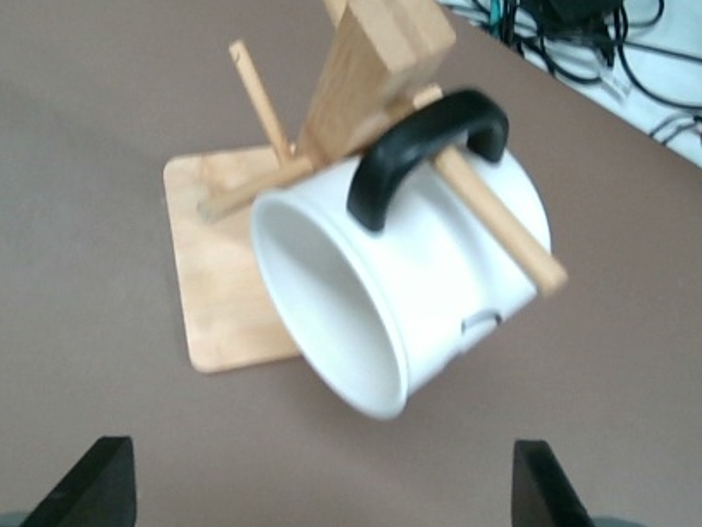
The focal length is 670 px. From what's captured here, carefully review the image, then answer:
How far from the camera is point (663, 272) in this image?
58.2 cm

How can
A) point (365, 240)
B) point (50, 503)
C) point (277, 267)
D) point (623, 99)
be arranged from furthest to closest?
point (623, 99) → point (277, 267) → point (365, 240) → point (50, 503)

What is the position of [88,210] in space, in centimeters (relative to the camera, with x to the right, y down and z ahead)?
(-19.5, -4.0, 49.7)

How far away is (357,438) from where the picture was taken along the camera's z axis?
0.51 m

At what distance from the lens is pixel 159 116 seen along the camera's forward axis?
519 millimetres

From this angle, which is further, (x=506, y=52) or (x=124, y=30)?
(x=506, y=52)

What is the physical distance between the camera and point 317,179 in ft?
0.80

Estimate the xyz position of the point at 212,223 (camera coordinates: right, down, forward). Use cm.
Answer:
(-10.4, -3.1, 50.4)

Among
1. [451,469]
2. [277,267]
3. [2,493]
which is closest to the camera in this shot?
[277,267]

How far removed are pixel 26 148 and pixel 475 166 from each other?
38.7 centimetres

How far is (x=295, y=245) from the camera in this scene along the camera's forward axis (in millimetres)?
270

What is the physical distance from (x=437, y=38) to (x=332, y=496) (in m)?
0.38

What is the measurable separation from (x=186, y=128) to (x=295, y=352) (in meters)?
0.19

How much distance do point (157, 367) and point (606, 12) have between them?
1.664 ft

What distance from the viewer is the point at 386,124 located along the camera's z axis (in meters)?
0.24

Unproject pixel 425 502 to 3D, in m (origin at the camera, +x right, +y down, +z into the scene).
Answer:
(0.056, 0.177, 0.507)

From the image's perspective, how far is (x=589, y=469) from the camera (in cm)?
53.7

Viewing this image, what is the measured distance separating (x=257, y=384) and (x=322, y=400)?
5.0cm

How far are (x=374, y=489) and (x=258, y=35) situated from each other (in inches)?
14.62

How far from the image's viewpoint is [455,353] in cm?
24.4

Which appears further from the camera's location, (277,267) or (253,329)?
(253,329)

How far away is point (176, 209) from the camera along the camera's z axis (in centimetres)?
50.0

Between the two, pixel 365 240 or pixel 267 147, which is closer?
pixel 365 240
